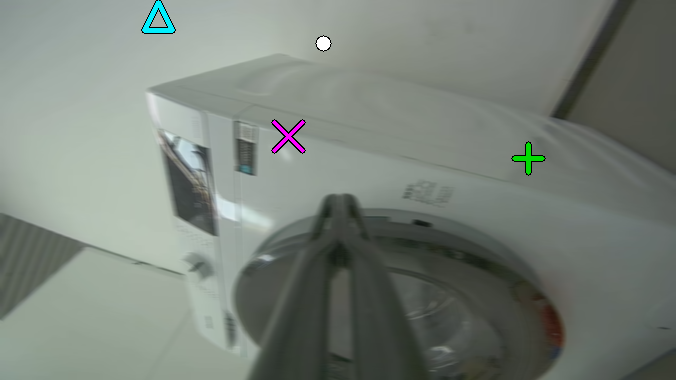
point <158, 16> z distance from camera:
78.5 cm
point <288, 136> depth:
28.6 cm
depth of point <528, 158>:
36.3 cm
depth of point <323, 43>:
76.6 cm
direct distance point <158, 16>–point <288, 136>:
84.5 cm
